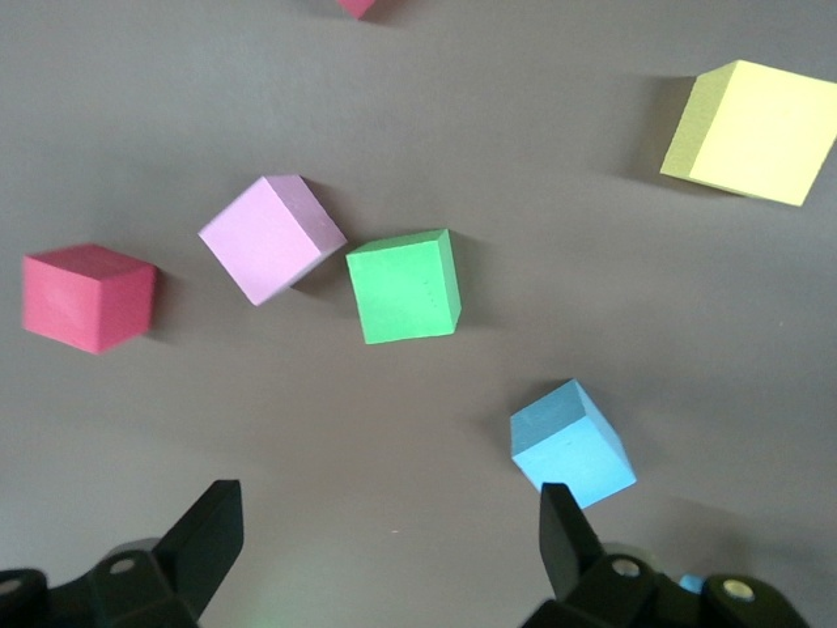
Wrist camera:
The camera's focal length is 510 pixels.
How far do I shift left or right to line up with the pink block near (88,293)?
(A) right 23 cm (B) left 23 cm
B

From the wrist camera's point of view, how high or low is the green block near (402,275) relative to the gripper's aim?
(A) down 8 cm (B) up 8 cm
B

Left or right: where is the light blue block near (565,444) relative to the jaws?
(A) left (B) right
B

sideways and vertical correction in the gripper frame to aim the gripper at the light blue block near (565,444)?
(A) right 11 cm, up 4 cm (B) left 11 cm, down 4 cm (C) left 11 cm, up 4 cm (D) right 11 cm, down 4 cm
D

